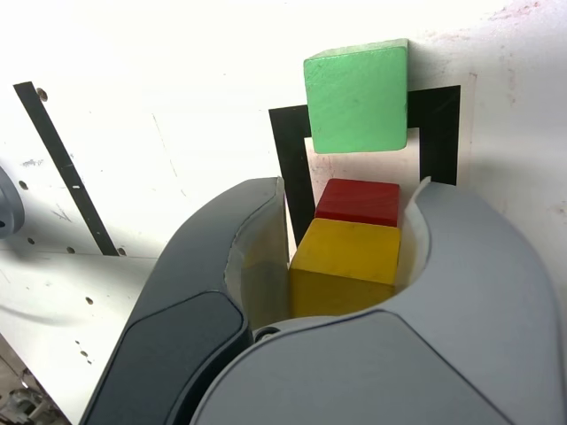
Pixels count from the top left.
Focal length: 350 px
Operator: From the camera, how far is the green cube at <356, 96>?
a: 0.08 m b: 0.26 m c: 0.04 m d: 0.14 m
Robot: d
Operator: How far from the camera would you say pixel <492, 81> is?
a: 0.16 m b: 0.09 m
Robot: a
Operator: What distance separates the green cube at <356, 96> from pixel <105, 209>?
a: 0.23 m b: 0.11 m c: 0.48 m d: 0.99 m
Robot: a
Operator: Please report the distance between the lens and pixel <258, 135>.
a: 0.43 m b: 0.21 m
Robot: b
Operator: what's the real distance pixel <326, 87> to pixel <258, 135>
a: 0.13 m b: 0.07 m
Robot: b
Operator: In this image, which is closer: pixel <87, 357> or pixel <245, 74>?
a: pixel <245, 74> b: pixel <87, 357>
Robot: a
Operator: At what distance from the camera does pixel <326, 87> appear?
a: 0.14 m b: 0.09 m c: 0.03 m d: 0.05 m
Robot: a
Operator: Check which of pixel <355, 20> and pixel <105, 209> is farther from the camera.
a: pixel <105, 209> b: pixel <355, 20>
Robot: a
